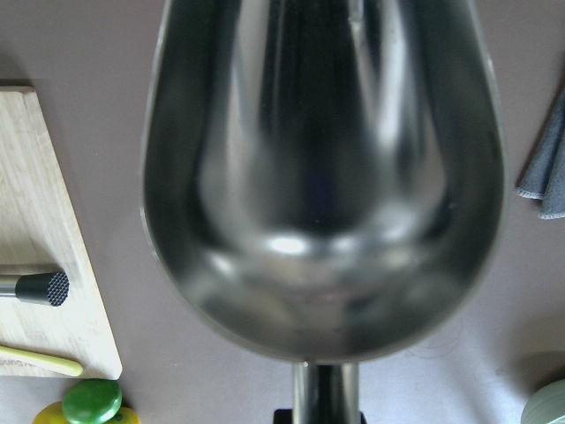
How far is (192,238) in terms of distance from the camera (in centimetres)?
15.8

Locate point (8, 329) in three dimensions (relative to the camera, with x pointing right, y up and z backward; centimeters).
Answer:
(-29.2, -12.6, -43.1)

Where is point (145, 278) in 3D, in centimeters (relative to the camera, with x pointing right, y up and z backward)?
(-13.8, -6.8, -40.8)

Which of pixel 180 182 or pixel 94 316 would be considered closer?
pixel 180 182

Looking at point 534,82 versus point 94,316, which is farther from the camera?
point 94,316

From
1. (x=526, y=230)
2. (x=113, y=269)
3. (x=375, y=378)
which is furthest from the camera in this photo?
(x=375, y=378)

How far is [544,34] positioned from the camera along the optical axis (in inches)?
11.14

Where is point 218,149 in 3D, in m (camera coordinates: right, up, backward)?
(-0.026, 0.025, -0.165)

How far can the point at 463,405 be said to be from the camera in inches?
19.01

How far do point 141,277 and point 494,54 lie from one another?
0.362 meters

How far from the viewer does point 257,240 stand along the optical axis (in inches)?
6.07

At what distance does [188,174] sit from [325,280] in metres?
0.069

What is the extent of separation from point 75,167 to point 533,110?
0.372m

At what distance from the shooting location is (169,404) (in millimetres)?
509

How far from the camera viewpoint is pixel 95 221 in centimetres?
37.6

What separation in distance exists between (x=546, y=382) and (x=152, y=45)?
52.6cm

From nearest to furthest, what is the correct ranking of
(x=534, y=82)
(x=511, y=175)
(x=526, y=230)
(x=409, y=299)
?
1. (x=409, y=299)
2. (x=534, y=82)
3. (x=511, y=175)
4. (x=526, y=230)

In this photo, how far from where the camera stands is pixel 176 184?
164mm

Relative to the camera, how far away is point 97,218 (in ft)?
1.227

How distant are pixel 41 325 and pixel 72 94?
253mm

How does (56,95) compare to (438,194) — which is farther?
(56,95)

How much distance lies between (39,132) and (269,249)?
264 mm

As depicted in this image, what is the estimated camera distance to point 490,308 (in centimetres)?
40.6
